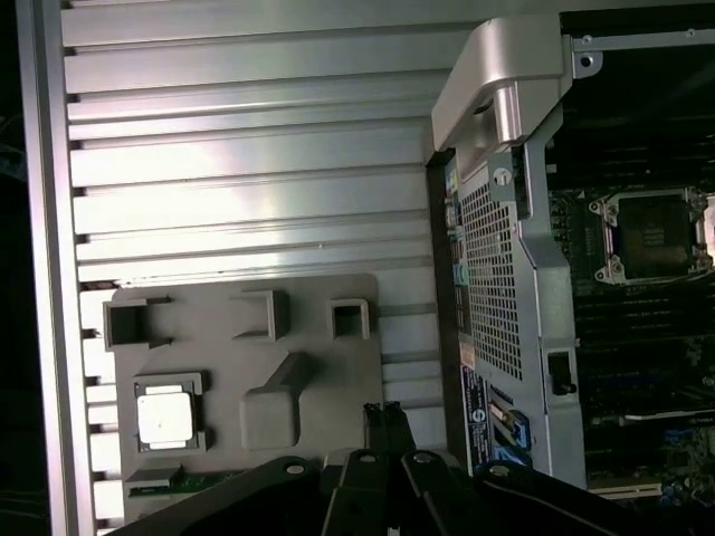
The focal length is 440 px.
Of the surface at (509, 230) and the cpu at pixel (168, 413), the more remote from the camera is the cpu at pixel (168, 413).
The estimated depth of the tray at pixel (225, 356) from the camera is 0.362 m.
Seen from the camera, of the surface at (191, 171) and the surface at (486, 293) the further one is the surface at (191, 171).
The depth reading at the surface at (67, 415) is 0.368 m.
